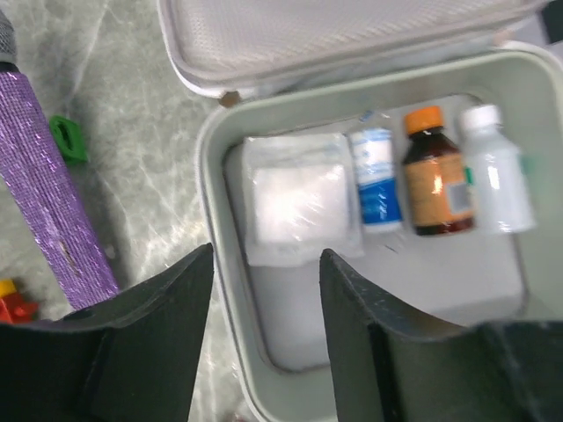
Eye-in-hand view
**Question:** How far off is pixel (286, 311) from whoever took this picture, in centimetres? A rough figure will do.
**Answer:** Around 30 centimetres.

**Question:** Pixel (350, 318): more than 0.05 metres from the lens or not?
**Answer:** Yes.

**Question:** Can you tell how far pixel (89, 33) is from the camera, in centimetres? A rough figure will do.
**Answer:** Around 30 centimetres.

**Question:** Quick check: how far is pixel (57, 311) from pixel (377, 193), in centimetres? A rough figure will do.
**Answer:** Around 29 centimetres.

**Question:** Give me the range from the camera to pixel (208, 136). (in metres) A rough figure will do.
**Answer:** Around 0.22 metres.

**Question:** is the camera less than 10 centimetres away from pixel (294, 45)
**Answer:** No.

